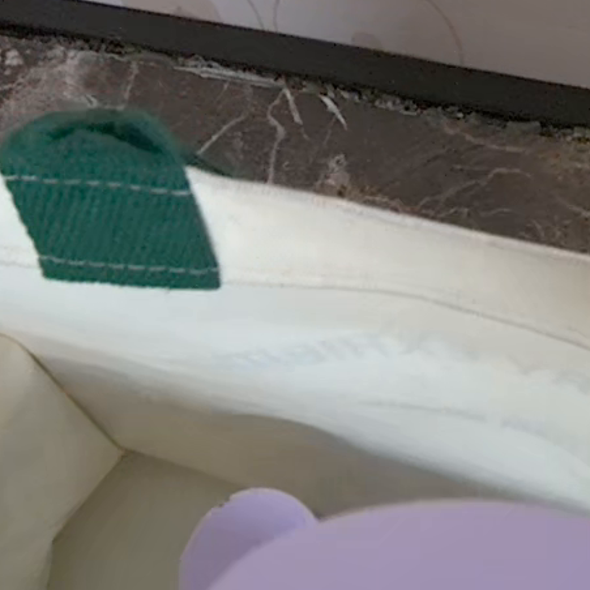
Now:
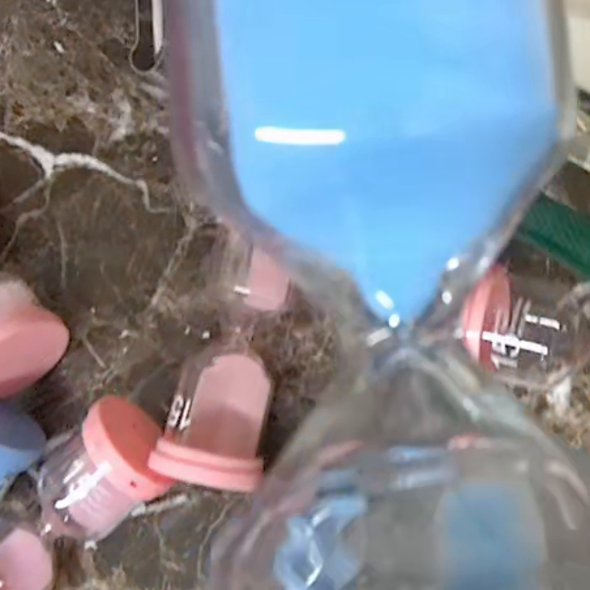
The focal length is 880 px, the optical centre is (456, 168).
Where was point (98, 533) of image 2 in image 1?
out of view
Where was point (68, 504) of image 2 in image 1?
out of view
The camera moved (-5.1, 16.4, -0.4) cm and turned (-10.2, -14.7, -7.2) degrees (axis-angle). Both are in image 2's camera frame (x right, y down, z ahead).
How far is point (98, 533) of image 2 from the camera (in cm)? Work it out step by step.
In image 1: out of view, so can't triangulate
Depth: about 34.1 cm
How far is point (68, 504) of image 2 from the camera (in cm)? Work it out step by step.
In image 1: out of view, so can't triangulate
Depth: about 33.4 cm
